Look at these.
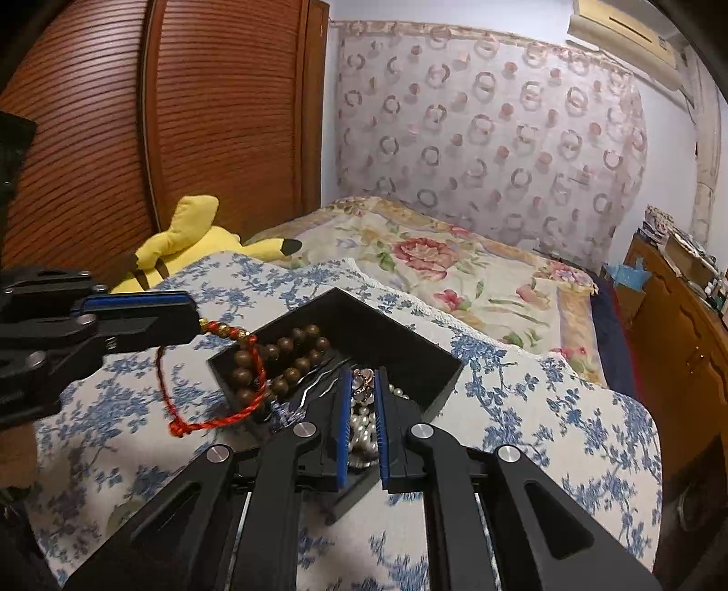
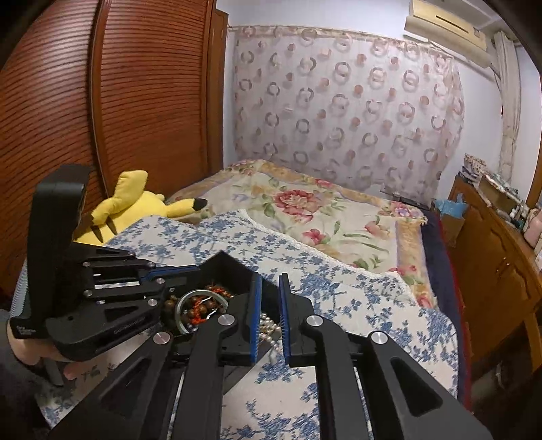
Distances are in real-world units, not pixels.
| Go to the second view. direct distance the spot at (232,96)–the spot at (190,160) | 1.2 metres |
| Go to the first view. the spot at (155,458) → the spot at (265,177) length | 1.1 metres |
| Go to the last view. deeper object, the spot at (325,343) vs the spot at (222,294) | The spot at (222,294) |
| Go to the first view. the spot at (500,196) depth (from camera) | 1.7 metres |
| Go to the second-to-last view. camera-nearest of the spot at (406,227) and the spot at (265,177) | The spot at (265,177) |
